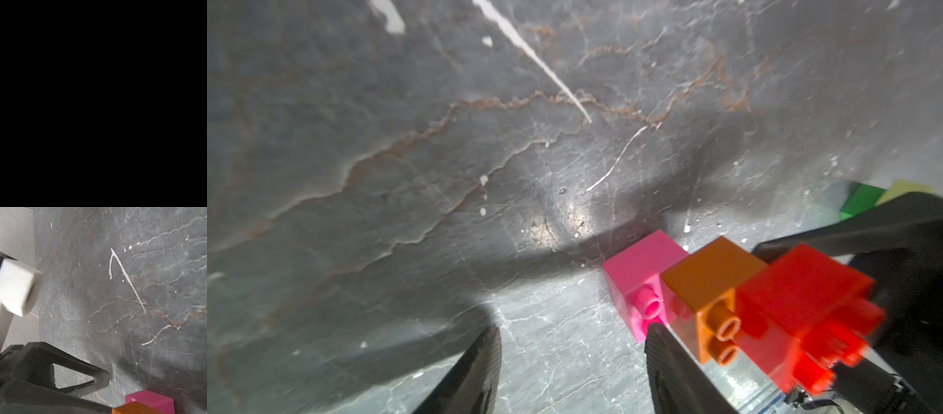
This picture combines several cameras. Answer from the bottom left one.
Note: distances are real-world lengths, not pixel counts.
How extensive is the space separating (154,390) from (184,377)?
31 mm

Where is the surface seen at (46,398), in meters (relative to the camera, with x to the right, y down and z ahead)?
(-0.038, 0.054, 0.119)

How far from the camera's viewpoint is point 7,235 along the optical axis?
20.19 inches

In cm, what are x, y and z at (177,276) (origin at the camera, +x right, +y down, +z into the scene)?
(4.5, -1.8, 11.7)

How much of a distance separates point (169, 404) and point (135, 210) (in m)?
0.132

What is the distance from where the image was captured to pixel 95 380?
18.6 cm

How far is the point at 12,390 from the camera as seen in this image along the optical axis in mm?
115

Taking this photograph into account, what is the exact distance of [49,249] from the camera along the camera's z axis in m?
0.356

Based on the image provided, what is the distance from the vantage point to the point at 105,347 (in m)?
0.199

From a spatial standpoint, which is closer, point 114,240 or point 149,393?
point 149,393

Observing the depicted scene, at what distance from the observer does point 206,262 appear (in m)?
0.102

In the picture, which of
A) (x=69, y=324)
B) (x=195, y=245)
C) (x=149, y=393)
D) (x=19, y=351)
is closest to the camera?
(x=195, y=245)

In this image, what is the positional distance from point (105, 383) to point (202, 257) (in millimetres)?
136

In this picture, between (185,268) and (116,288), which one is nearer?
(185,268)

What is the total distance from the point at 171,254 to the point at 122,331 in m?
0.074

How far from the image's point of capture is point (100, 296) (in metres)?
0.202

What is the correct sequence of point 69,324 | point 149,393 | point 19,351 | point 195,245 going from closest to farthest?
1. point 195,245
2. point 149,393
3. point 19,351
4. point 69,324

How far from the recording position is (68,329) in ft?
0.974

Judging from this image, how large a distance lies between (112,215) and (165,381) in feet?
0.446

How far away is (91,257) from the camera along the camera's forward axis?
0.214 m

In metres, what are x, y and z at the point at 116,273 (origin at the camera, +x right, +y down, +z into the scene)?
(0.011, -0.029, 0.176)

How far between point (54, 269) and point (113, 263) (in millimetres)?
186

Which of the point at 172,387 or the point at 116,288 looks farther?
the point at 116,288
